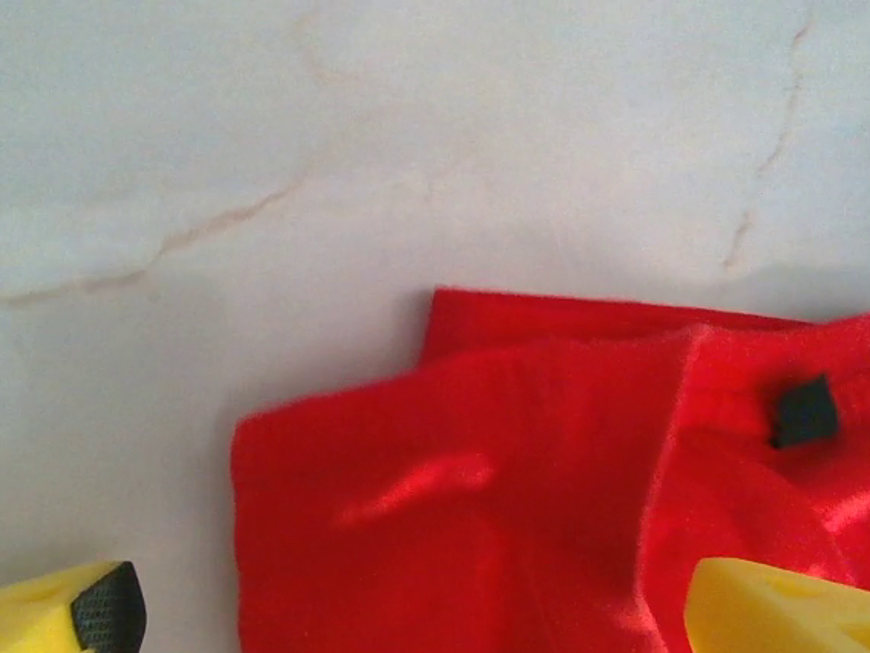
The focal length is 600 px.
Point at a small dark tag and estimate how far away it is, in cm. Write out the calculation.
Location: (806, 410)
Opposite edges: (779, 417), (834, 404)
Apparent size = sqrt((834 - 779)**2 + (417 - 404)**2) = 57 px
Actual size ~ 1.3 cm
Depth = focal length * actual size / apparent size = 600 * 1.3 / 57 = 13.7 cm
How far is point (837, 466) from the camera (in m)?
0.139
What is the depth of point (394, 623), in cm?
10.6
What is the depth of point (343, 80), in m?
0.113
